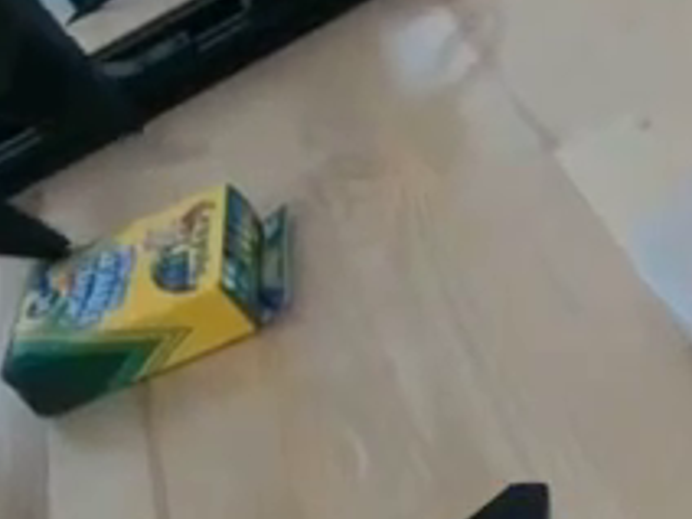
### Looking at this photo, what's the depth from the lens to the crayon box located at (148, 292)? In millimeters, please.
444 millimeters.

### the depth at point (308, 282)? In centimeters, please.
44.6 centimeters.

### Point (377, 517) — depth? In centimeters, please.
34.0 centimeters.

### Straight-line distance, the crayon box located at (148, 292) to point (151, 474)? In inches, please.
3.0 inches.

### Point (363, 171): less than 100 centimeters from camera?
Yes.

